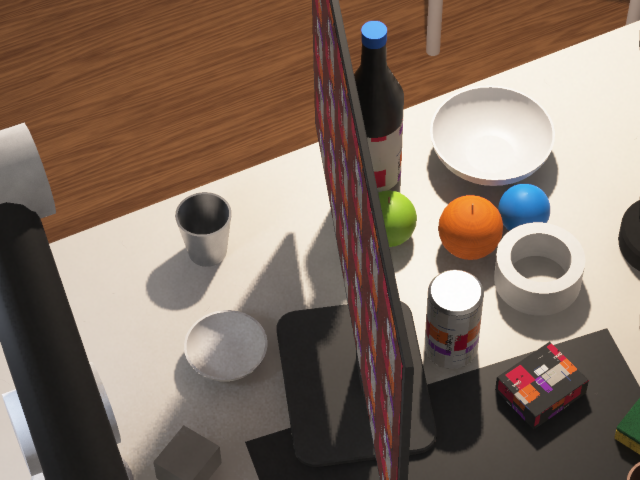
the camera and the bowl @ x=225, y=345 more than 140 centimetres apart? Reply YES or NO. YES
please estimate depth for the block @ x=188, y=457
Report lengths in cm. 190 centimetres
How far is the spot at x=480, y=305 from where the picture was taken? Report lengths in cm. 192 centimetres
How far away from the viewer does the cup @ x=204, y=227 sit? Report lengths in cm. 212 centimetres
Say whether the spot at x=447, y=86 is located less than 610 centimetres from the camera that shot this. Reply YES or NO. YES
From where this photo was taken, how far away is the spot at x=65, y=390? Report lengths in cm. 149 centimetres
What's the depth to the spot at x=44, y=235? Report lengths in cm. 155 centimetres
